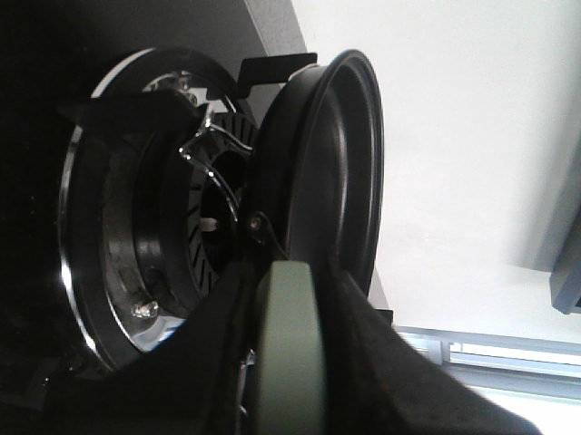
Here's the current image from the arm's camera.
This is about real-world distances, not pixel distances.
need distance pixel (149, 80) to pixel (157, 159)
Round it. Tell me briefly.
The estimated distance from pixel (157, 159) to pixel (149, 80) is 4 centimetres.

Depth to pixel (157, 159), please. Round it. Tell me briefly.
Measured from the camera, pixel (157, 159) is 20 centimetres away.

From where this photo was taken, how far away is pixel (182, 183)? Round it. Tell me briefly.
The distance between the lens and pixel (182, 183) is 19 centimetres.

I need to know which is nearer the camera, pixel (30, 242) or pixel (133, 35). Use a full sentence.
Of pixel (30, 242) and pixel (133, 35), the lower depth value goes to pixel (30, 242).

